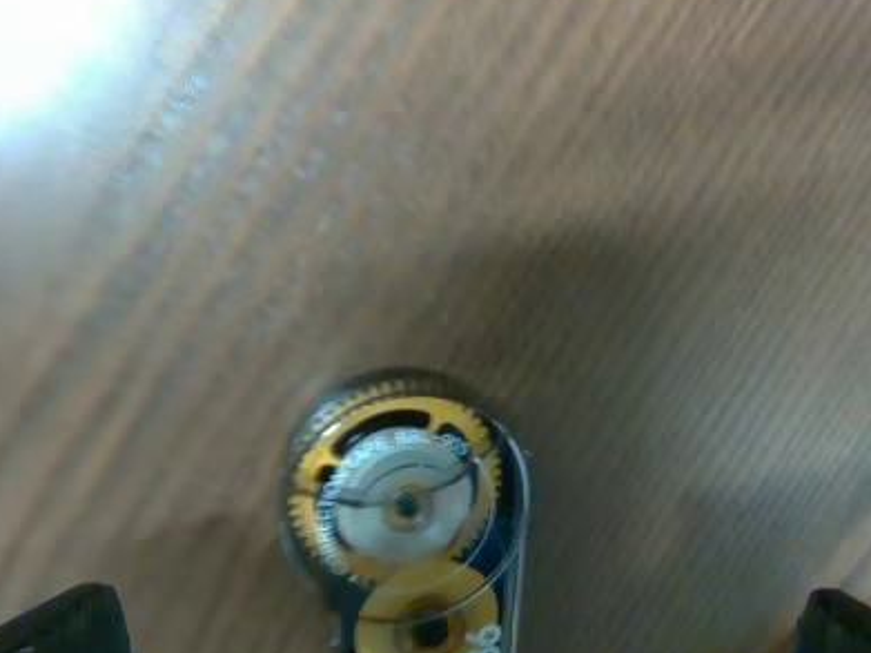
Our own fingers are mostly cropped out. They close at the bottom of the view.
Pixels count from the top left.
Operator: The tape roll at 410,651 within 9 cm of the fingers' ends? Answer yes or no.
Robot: Yes.
